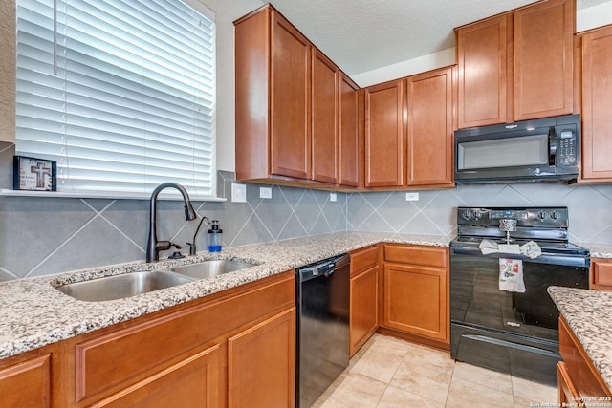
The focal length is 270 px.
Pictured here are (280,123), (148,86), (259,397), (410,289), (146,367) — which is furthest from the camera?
(410,289)

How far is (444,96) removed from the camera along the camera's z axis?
2359 millimetres

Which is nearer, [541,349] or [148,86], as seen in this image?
[148,86]

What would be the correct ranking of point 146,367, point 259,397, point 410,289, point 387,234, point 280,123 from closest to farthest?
point 146,367
point 259,397
point 280,123
point 410,289
point 387,234

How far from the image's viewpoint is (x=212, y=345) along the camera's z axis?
3.31 feet

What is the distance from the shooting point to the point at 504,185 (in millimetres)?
2404

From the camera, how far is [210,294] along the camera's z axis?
39.2 inches

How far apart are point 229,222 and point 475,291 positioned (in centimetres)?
182

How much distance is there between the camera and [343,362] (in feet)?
6.02

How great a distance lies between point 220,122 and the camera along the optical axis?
1791mm

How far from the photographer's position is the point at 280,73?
69.4 inches

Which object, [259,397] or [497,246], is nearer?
[259,397]

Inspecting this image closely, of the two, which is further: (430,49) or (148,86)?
(430,49)

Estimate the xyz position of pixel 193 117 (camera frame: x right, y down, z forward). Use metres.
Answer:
(-0.68, -0.53, 1.66)

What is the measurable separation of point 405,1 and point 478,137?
116 centimetres

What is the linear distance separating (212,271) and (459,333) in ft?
6.09

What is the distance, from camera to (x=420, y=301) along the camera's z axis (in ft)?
7.43

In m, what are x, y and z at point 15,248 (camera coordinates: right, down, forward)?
(-1.07, 0.17, 1.01)

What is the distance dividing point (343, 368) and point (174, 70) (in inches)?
84.3

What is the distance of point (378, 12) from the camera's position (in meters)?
2.13

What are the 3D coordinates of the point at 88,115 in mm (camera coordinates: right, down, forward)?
(-965, -395, 1217)

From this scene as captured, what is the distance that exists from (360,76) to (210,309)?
301 centimetres

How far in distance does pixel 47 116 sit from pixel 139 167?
1.28 ft
